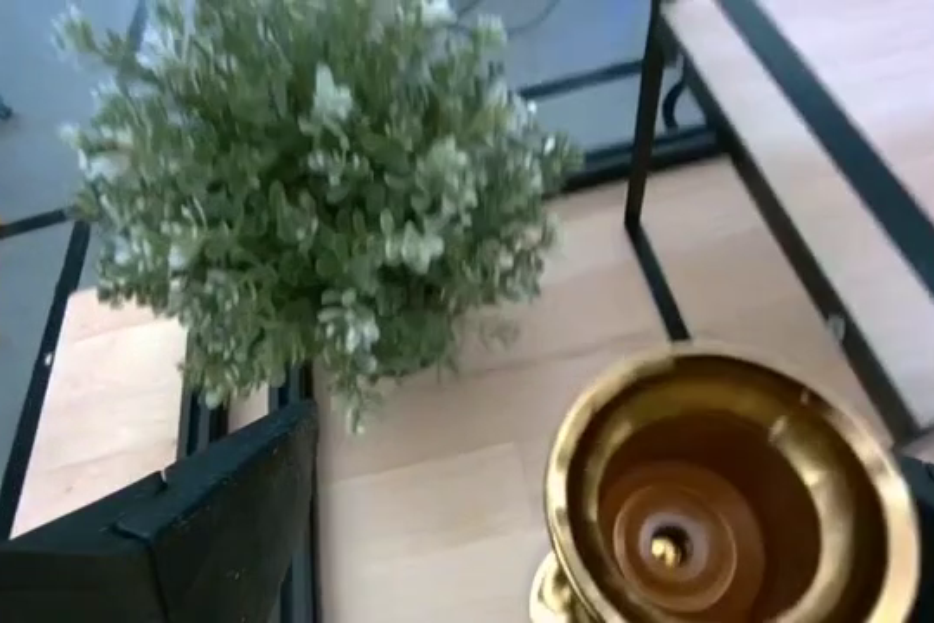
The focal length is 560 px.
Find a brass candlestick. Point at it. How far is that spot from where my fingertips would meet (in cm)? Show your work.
Where the fingertips would meet: pixel (514, 414), depth ≈ 11.0 cm
Brass candlestick: pixel (732, 516), depth ≈ 7.1 cm
Forward = object depth − fingertip depth = 7.1 − 11.0 = -3.9 cm
Right of the fingertips ≈ 2.5 cm
Down from the fingertips ≈ 0.7 cm
Distance = √(forward² + right² + down²) = √((-3.9)² + 2.5² + 0.7²) = 4.7 cm
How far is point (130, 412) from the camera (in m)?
0.357
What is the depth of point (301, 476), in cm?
9.6
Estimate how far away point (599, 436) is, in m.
0.063
